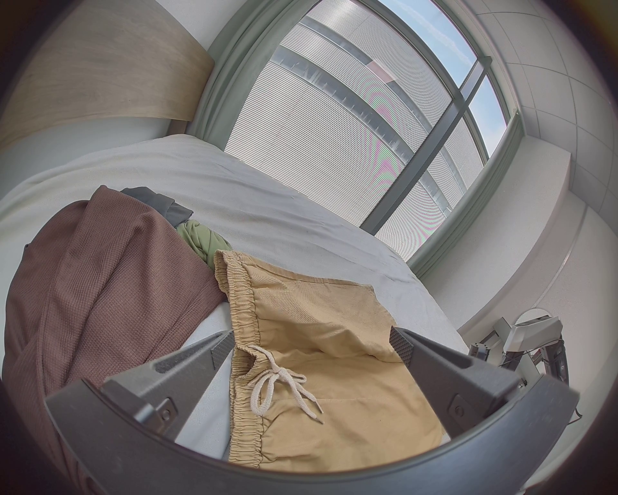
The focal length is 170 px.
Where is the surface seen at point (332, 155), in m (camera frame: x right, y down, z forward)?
(0.177, -0.678, 1.124)

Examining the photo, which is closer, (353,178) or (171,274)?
(171,274)

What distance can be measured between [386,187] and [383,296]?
117.9cm

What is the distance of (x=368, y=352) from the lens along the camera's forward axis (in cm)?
24.3

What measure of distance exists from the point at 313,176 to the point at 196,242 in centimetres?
112.2

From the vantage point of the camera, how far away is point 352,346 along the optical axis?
0.229m

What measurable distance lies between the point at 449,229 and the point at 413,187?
0.710m

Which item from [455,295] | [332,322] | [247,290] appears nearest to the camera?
[247,290]

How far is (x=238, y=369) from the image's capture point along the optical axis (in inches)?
5.78

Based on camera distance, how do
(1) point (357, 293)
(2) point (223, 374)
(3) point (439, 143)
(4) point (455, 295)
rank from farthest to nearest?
(4) point (455, 295) → (3) point (439, 143) → (1) point (357, 293) → (2) point (223, 374)

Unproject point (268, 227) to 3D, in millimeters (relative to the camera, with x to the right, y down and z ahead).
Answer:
(-113, -57, 459)

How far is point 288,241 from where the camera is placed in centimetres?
46.2

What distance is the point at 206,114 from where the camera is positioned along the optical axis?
2.324ft

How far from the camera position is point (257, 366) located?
145mm

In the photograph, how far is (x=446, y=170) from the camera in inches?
48.55

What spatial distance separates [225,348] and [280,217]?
515 mm

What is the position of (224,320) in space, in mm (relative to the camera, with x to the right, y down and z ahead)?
(-100, 85, 174)

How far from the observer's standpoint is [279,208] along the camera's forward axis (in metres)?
0.631

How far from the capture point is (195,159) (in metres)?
0.547

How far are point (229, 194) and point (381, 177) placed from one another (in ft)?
4.181

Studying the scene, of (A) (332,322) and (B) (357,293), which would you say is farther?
(B) (357,293)

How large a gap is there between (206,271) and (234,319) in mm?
80

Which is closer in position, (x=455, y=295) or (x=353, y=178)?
(x=353, y=178)
